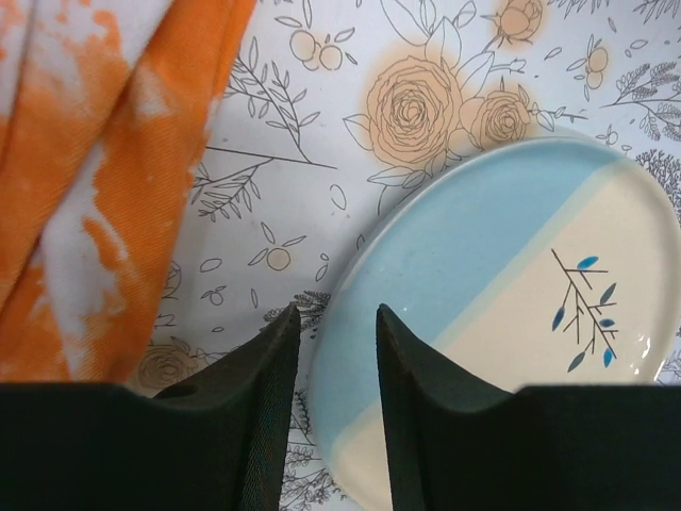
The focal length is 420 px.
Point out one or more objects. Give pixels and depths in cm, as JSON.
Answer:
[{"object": "blue-and-cream plate", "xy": [511, 319], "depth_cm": 20.0}]

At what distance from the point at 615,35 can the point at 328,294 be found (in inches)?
6.46

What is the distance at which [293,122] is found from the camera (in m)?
0.149

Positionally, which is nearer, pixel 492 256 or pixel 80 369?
pixel 80 369

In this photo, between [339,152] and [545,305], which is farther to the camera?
[545,305]

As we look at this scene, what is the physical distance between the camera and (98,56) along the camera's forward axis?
10.6 cm

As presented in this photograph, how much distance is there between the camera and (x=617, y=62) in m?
0.180

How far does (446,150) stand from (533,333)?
0.342 ft

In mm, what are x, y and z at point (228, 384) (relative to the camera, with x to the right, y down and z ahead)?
(-21, 24, 79)

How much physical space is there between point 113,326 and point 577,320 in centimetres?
21.1

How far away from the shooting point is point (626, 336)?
230 mm

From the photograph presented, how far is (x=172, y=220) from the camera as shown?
132 millimetres

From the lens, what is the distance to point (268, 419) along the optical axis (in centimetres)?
9.5

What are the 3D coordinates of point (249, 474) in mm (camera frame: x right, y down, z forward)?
(-17, 39, 76)

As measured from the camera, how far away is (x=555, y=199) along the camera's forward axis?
18.6 centimetres

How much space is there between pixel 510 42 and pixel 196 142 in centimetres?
12.6

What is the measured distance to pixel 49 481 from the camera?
30 millimetres

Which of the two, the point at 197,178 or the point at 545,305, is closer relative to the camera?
the point at 197,178
